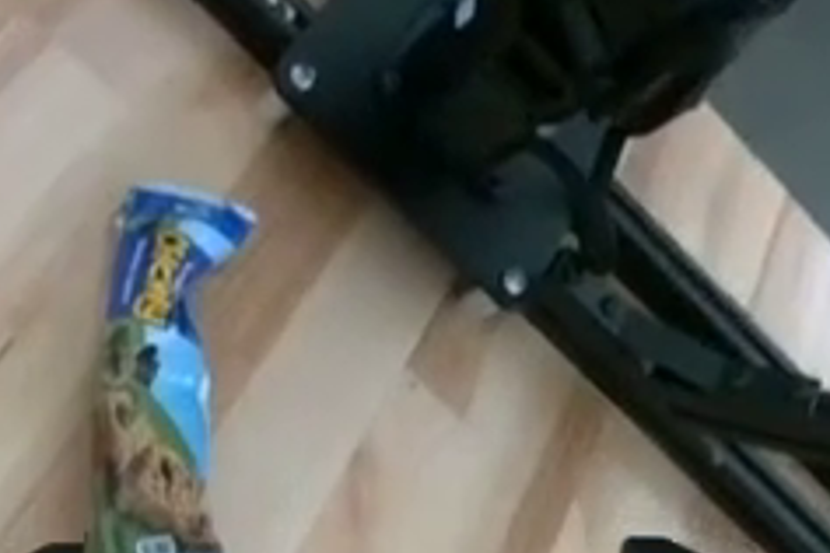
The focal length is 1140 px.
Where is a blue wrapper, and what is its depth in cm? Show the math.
Pixel: (155, 547)
Edges: (98, 393), (209, 401)
Span in the image = √((209 − 98)² + (401 − 393)²) = 111 px
Real span ≈ 3.3 cm
Distance = focal length × real span / span in the image = 1140 × 3.3 / 111 = 33.9 cm
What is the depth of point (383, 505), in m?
0.384
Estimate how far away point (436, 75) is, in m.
0.397
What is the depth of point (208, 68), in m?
0.401
